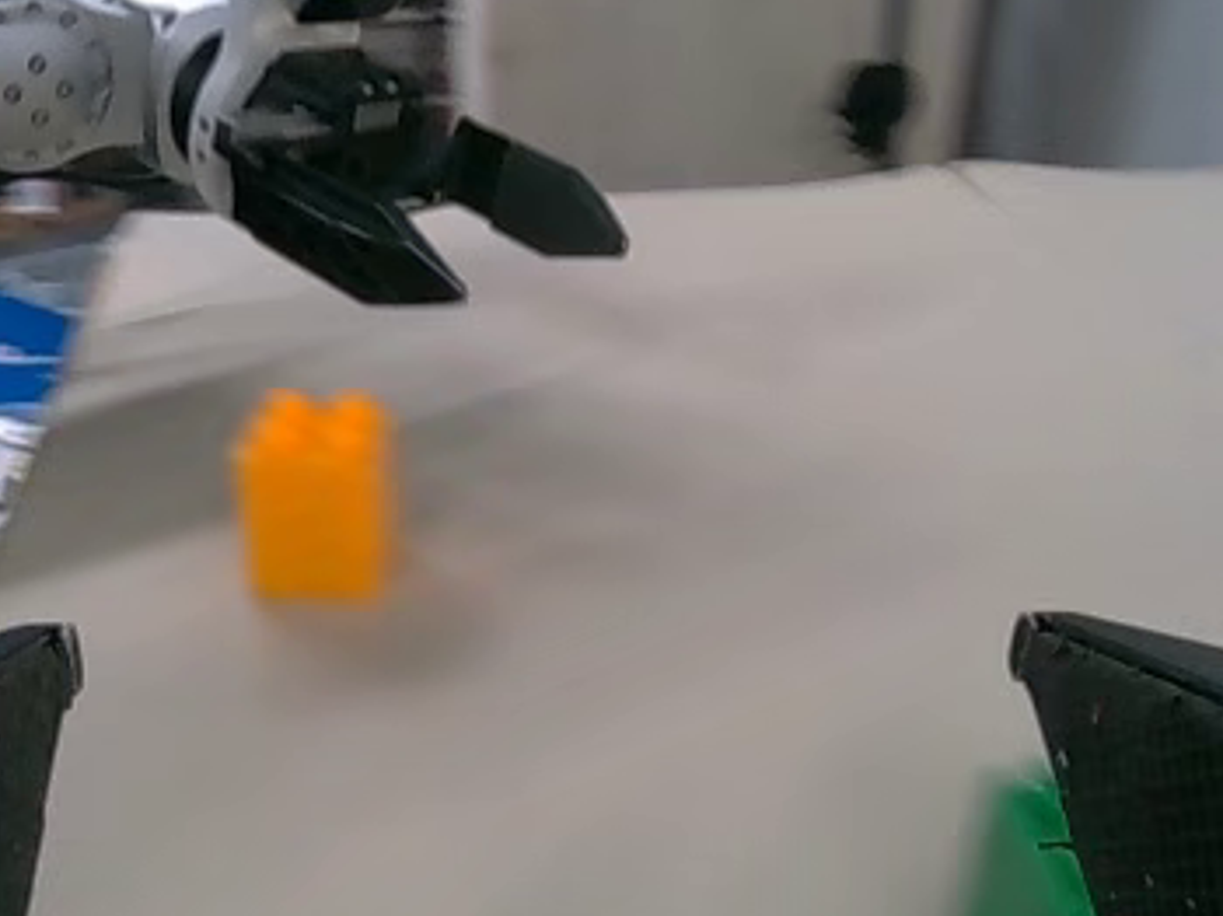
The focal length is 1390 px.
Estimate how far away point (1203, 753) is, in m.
0.079
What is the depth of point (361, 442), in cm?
31.8
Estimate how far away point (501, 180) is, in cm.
44.6
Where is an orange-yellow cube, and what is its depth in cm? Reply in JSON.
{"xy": [312, 452], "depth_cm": 31.3}
